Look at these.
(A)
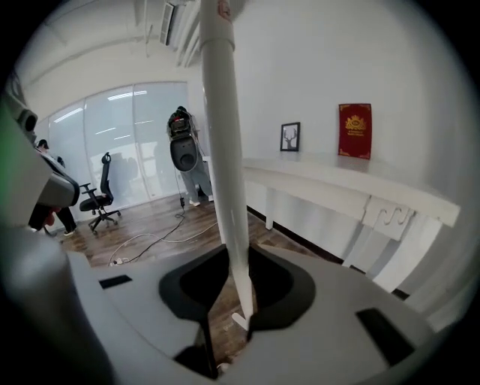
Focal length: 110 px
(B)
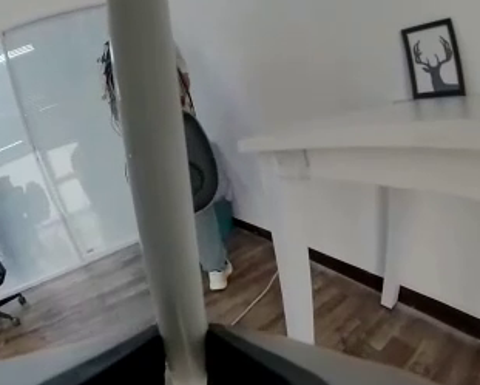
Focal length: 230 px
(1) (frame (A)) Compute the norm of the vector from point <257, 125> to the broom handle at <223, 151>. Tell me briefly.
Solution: Around 1079 mm.
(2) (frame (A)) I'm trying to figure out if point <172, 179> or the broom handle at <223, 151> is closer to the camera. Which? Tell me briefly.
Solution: The nearer one is the broom handle at <223, 151>.
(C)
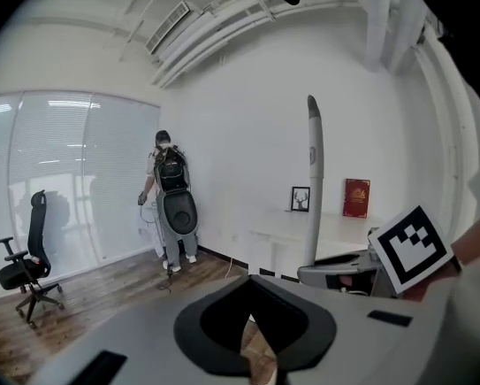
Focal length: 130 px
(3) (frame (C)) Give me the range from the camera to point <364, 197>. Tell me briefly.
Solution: Its depth is about 729 mm.
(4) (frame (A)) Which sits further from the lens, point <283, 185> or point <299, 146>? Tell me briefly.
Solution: That would be point <299, 146>.
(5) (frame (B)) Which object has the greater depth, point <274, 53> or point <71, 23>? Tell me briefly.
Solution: Point <71, 23>.
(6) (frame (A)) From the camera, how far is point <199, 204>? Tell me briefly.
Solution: Maybe 1703 mm.
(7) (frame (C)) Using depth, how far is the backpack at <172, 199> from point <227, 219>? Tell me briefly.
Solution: About 642 mm.
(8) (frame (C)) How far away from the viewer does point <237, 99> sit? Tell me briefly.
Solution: Somewhere near 1373 mm.
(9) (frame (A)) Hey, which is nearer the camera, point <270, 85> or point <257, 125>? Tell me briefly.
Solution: Looks like point <270, 85>.
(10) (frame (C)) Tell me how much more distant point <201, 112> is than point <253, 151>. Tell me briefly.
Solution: About 431 mm.
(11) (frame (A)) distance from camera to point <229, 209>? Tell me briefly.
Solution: Approximately 86 mm.
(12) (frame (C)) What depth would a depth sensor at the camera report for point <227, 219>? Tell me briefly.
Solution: 1522 mm from the camera.
